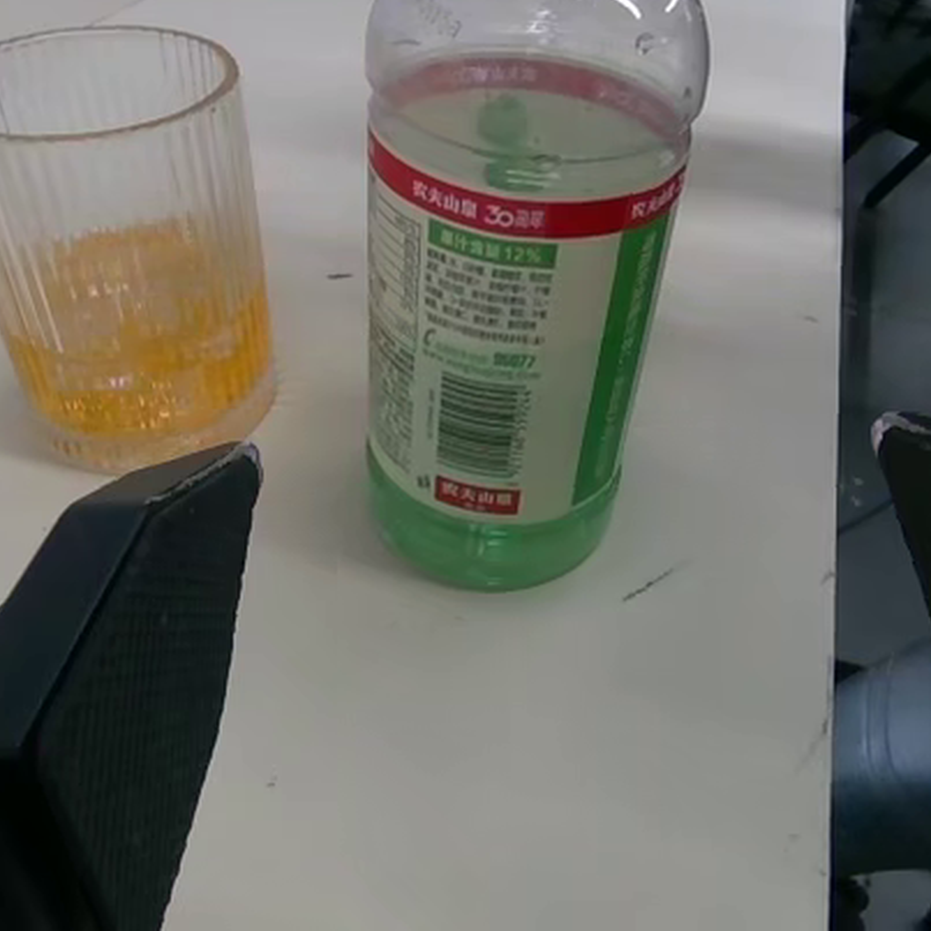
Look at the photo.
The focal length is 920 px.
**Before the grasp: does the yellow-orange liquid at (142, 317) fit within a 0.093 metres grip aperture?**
yes

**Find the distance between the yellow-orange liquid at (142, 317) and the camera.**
roughly 21.9 centimetres

